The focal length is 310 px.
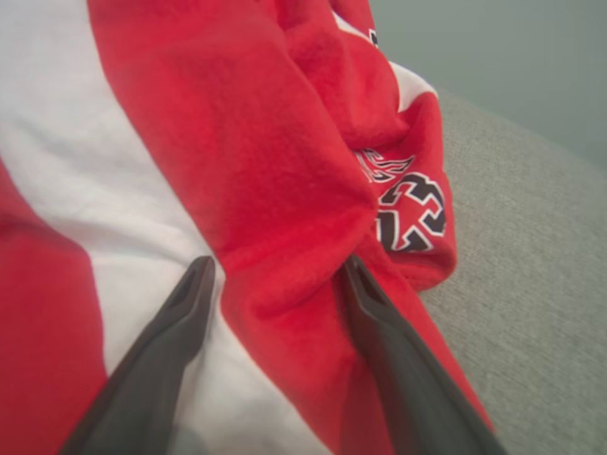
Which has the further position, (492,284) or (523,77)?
(523,77)

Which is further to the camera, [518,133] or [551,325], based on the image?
[518,133]

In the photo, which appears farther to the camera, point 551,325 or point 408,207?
point 551,325

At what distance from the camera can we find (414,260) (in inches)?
4.17

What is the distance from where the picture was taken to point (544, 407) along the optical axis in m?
0.11

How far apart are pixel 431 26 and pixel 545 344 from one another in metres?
0.48

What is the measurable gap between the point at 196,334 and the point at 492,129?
255 millimetres

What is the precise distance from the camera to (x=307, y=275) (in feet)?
0.30

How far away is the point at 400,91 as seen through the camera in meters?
0.14

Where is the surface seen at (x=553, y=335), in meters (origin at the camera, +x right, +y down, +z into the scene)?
(0.103, 0.045, 0.128)

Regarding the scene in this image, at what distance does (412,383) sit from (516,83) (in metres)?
0.57

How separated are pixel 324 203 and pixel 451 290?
7.3 centimetres

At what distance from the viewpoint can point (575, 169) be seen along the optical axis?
23.1 cm

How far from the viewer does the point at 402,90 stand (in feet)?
0.45

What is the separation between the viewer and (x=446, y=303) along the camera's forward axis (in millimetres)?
127

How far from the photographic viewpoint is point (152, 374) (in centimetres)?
6.2

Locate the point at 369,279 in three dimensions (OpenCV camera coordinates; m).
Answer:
(0.018, 0.015, 0.087)

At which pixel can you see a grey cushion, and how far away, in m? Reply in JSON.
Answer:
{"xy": [561, 253], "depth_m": 0.162}
